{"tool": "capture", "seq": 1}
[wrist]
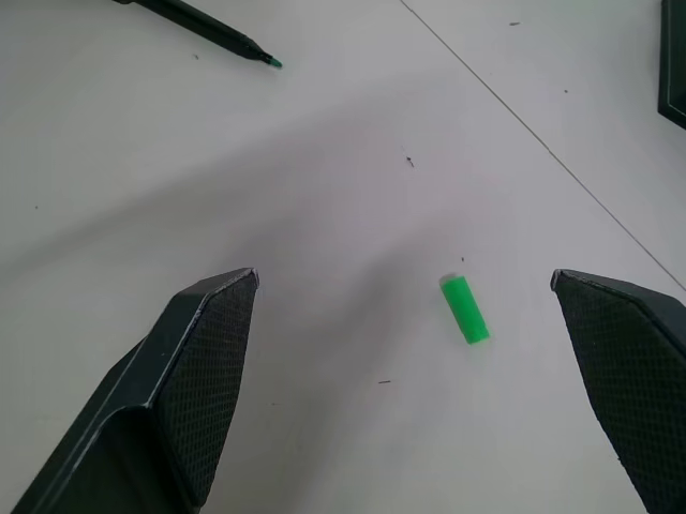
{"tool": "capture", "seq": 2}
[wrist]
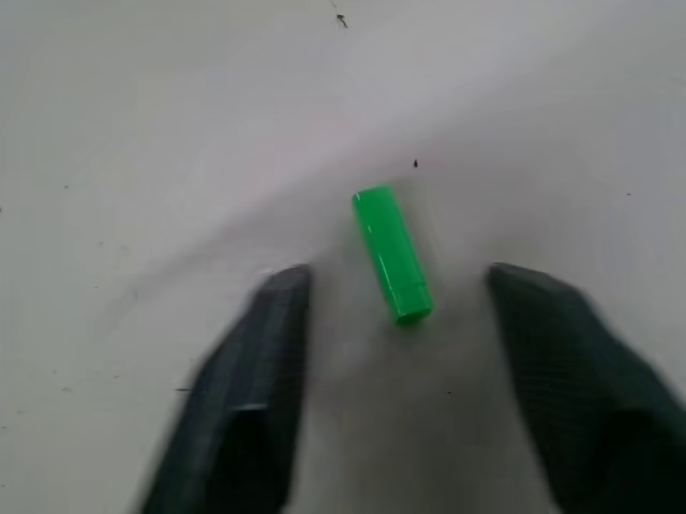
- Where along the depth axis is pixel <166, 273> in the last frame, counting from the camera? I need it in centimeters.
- 11.2 centimetres
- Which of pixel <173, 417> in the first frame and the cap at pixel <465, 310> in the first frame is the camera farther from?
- The cap at pixel <465, 310> in the first frame
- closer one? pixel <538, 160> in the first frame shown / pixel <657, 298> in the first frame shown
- Pixel <657, 298> in the first frame shown
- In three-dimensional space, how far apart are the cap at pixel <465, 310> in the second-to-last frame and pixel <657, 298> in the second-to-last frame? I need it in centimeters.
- 13.5 centimetres
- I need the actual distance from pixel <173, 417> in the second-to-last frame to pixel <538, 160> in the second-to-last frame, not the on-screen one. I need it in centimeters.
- 29.1 centimetres
